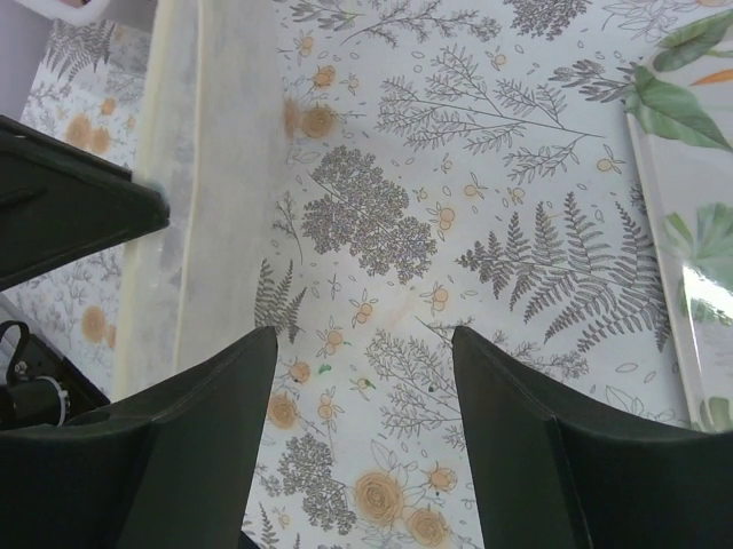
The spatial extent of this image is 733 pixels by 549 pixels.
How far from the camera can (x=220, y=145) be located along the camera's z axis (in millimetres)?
167

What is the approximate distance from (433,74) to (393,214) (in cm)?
11.1

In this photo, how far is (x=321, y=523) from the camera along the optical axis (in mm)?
365

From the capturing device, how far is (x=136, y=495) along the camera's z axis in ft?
0.21

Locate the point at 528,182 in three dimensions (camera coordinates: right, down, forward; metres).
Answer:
(0.113, -0.068, 0.312)

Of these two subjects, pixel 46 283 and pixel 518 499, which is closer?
pixel 518 499

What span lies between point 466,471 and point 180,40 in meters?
0.31

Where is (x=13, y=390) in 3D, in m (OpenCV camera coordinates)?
(-0.357, 0.112, 0.448)

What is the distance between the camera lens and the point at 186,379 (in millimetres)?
98

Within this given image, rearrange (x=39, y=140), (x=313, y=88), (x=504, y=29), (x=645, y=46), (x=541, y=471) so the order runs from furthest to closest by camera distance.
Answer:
(x=313, y=88) → (x=504, y=29) → (x=645, y=46) → (x=39, y=140) → (x=541, y=471)

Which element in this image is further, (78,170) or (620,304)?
(620,304)

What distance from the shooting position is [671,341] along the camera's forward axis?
0.27 metres

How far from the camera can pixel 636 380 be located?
0.920 feet

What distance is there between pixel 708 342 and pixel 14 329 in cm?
68.2

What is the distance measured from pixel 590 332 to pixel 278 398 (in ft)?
0.82

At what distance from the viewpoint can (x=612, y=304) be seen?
0.945 feet

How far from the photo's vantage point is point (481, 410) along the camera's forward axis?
11.4 cm
